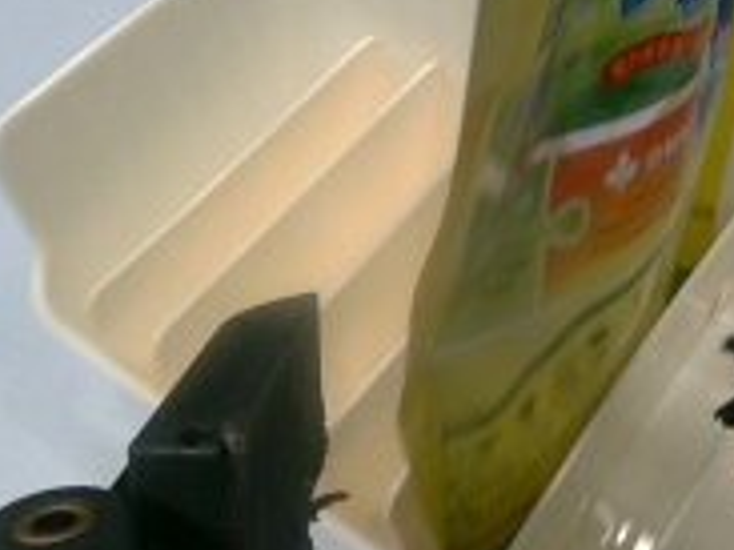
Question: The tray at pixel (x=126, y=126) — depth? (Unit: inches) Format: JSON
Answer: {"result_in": 10.4}

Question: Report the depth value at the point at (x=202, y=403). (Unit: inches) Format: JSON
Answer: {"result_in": 3.1}

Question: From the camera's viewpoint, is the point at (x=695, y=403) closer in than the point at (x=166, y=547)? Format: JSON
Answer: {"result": false}

